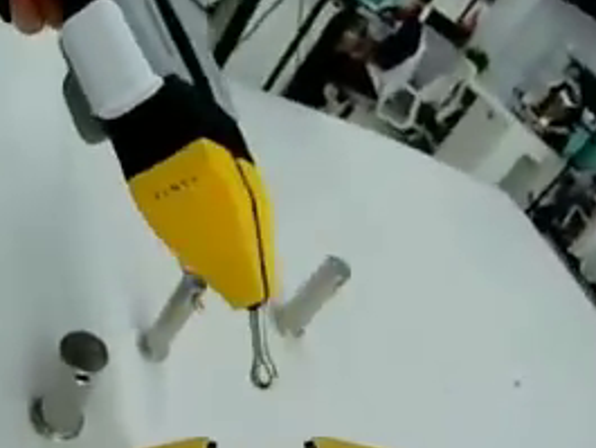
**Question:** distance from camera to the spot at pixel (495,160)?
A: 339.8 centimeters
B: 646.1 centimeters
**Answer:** A

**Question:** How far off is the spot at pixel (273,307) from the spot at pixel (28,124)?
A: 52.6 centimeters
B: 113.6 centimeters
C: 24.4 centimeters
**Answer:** C

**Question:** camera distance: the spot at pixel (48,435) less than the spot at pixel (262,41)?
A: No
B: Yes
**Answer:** B

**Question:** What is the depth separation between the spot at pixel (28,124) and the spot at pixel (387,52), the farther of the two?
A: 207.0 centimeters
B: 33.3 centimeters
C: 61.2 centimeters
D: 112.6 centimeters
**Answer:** A

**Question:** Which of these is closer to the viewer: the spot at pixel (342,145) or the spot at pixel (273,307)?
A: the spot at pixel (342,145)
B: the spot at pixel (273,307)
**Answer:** B

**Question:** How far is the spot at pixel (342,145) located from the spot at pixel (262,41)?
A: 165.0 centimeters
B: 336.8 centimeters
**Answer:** A

